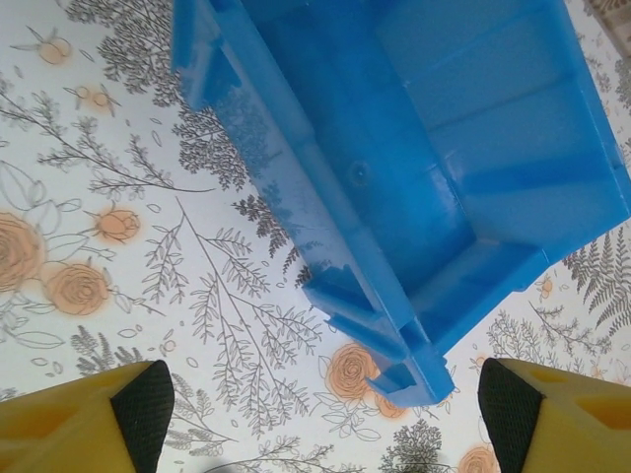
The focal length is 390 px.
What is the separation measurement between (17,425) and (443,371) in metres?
0.135

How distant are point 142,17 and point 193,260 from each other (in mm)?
138

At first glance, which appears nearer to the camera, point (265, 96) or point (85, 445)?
point (85, 445)

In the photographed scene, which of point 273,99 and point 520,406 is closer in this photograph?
point 520,406

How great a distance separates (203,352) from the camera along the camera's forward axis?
226 mm

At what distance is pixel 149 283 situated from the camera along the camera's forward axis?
21.4 cm

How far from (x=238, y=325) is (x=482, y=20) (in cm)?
21.9

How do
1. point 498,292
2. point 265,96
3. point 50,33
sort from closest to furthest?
1. point 265,96
2. point 50,33
3. point 498,292

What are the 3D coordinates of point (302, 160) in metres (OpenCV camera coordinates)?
(-0.006, -0.026, 0.129)

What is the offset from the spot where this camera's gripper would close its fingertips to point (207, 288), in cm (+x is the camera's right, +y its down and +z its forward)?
(-6.7, -0.4, 13.3)

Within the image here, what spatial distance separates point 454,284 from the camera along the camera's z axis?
261 millimetres

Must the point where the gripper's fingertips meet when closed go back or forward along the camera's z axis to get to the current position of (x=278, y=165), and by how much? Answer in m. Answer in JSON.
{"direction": "forward", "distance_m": 0.089}

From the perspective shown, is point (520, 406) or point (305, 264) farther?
point (305, 264)

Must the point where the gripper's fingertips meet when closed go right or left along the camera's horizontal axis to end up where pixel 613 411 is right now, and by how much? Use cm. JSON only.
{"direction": "right", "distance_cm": 5.1}

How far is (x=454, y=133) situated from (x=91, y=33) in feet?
0.732

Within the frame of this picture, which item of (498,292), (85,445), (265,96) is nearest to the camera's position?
(85,445)

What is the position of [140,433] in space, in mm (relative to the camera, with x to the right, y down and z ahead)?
(-37, 41, 79)

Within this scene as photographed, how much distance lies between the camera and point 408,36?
0.245 meters

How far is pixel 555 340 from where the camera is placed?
33.7 centimetres

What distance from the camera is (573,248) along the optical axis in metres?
0.231

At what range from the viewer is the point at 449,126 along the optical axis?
0.259m

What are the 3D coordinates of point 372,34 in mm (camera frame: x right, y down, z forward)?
(36, -138, 261)

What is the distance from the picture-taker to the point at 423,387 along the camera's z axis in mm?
153

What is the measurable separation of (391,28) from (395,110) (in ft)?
0.173

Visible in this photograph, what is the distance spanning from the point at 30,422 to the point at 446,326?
0.202 m

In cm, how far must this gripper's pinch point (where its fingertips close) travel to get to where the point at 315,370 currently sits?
16.8

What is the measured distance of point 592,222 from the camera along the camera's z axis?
211 millimetres
